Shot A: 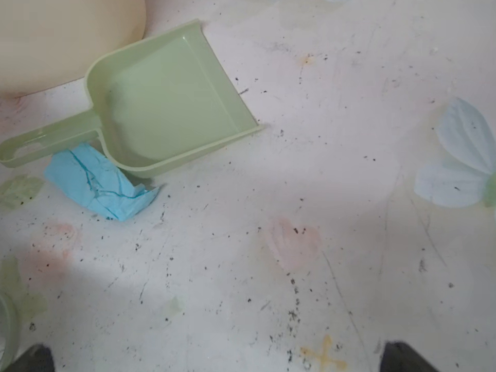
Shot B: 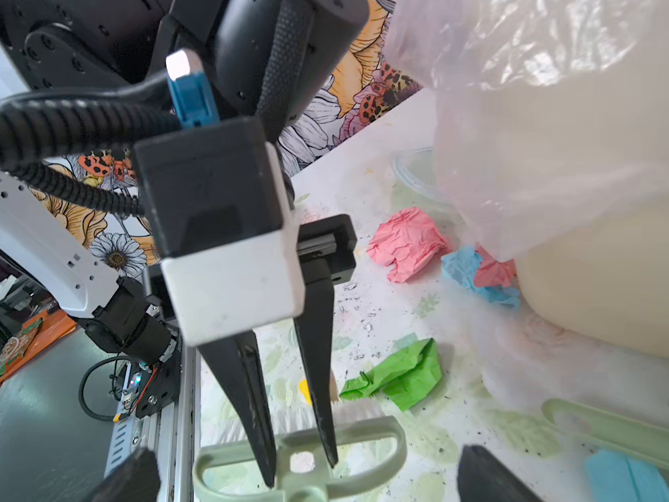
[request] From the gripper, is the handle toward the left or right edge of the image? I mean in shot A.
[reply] Left
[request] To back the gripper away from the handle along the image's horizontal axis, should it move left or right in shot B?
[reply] Left
